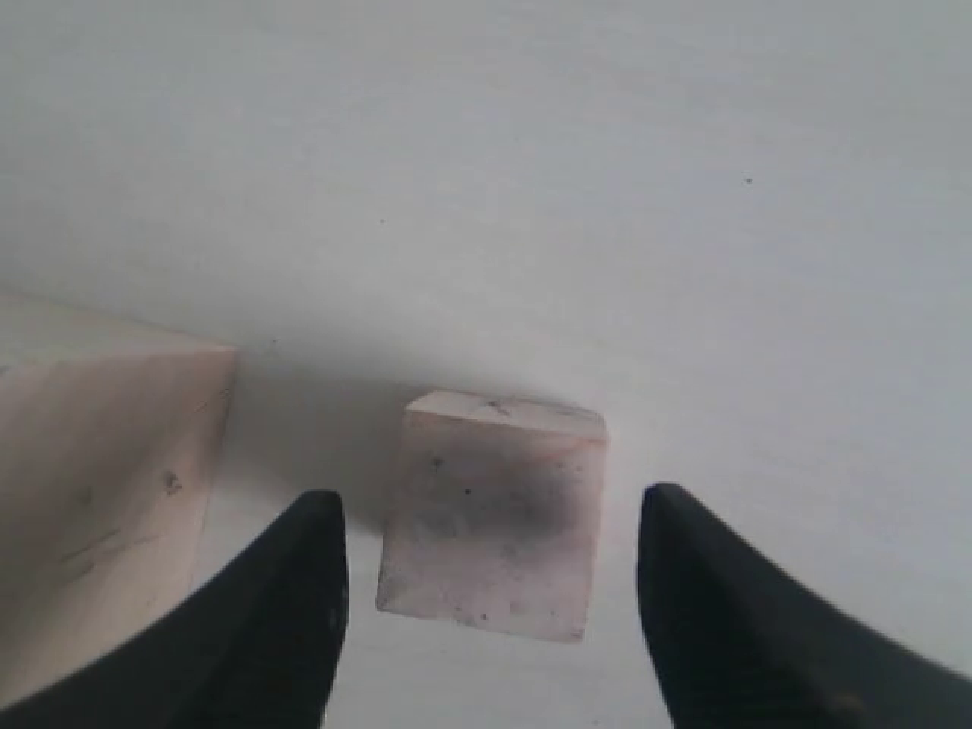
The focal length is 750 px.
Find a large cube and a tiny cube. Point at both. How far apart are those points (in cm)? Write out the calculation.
Large cube: pixel (91, 486), depth ≈ 14.7 cm
Tiny cube: pixel (489, 524), depth ≈ 14.2 cm
Gap across the image ≈ 7.8 cm
Depth gap = 14.7 - 14.2 = 0.5 cm
Distance = √(gap across the image² + depth gap²) = √(7.8² + 0.5²) = 7.8 cm
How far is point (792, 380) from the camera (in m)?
0.17
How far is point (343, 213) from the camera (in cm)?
18.8
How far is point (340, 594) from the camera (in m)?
0.11
